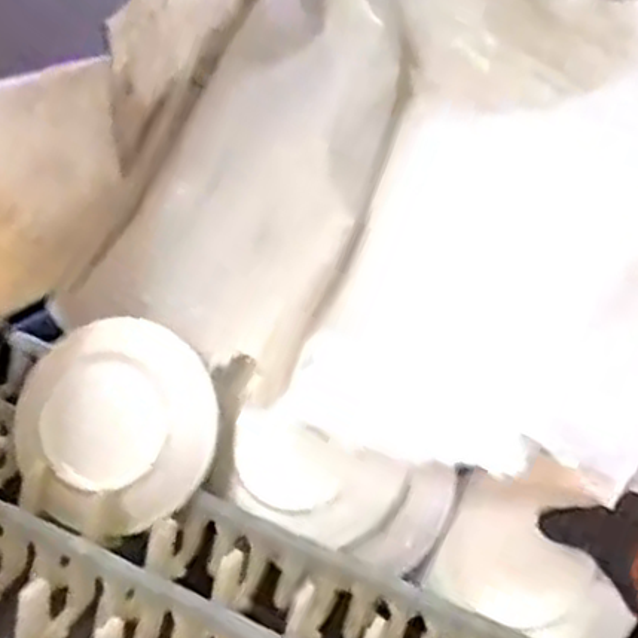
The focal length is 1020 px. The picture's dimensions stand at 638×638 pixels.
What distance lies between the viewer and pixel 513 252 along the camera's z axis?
706 mm

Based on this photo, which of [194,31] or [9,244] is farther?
[194,31]

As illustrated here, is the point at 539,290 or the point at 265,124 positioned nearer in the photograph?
the point at 539,290

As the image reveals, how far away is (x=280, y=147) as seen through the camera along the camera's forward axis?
3.163 feet

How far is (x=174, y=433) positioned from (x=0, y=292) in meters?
0.203

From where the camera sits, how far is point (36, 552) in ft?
2.165

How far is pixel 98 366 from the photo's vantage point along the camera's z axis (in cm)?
71.4

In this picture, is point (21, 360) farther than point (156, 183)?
No

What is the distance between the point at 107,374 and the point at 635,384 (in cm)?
36.4

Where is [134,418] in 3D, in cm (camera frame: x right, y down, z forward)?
(-13.0, 7.0, 71.4)

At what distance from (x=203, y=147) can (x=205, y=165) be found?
0.024 metres

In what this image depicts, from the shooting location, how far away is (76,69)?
2.647 ft

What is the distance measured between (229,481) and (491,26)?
22.76 inches

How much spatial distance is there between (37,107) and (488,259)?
0.360 meters

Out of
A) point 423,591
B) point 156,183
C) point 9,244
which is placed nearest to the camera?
point 423,591

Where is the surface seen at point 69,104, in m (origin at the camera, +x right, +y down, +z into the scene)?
(-0.200, -0.172, 0.814)

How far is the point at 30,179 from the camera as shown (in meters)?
0.801

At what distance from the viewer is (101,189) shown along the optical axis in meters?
0.894

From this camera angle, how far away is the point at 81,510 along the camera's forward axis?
713mm

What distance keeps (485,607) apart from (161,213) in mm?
468

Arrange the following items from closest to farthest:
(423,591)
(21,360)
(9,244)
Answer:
(423,591), (9,244), (21,360)

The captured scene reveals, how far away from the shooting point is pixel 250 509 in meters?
0.709

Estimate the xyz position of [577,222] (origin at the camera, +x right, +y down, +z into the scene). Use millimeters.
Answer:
(169, -63, 665)
